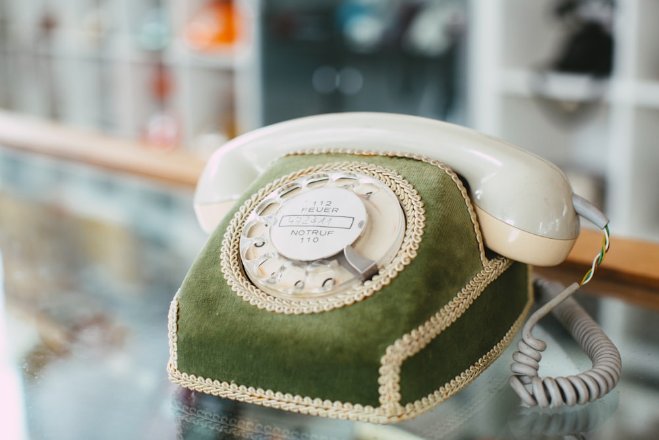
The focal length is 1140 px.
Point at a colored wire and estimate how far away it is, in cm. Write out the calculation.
Position in the image: (598, 257)
Endpoints: (582, 285), (608, 227)
Apparent size = √((608 - 582)² + (285 - 227)²) = 64 px
Real size ≈ 3.6 cm
Distance = focal length × real size / apparent size = 1140 × 3.6 / 64 = 64.1 cm
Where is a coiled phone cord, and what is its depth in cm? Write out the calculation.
Position in the image: (585, 340)
Endpoints: (556, 406), (606, 229)
Apparent size = √((606 - 556)² + (406 - 229)²) = 184 px
Real size ≈ 10.0 cm
Distance = focal length × real size / apparent size = 1140 × 10.0 / 184 = 62.0 cm
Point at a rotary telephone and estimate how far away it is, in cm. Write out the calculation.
Position in the image: (378, 221)
Endpoints: (210, 159), (589, 278)
Apparent size = √((589 - 210)² + (278 - 159)²) = 397 px
Real size ≈ 22.7 cm
Distance = focal length × real size / apparent size = 1140 × 22.7 / 397 = 65.2 cm
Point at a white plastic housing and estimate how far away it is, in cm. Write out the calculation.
Position in the image: (468, 152)
Endpoints: (221, 147), (571, 200)
Apparent size = √((571 - 221)² + (200 - 147)²) = 354 px
Real size ≈ 20.9 cm
Distance = focal length × real size / apparent size = 1140 × 20.9 / 354 = 67.3 cm
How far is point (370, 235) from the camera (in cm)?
63.0
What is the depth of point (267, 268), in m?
0.631
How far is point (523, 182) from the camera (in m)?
0.655
